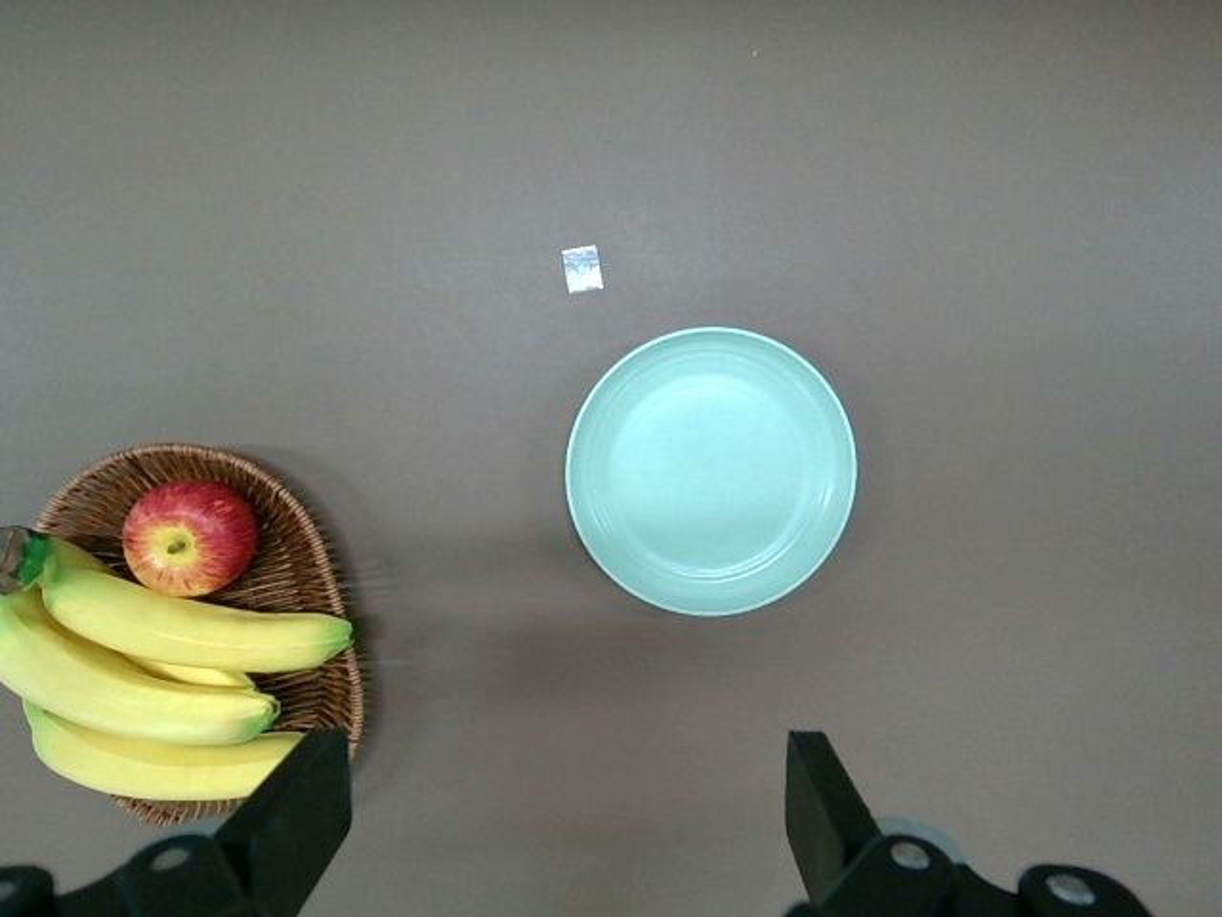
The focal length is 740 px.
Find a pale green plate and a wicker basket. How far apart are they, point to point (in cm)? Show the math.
Pale green plate: pixel (711, 469), depth ≈ 51.9 cm
Wicker basket: pixel (291, 574), depth ≈ 51.0 cm
Offset in the image plane ≈ 30.0 cm
Depth offset = 51.9 - 51.0 = 0.9 cm
Distance = √(offset in the image plane² + depth offset²) = √(30.0² + 0.9²) = 30.0 cm
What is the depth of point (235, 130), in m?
0.490
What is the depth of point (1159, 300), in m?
0.516
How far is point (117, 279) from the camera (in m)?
0.499
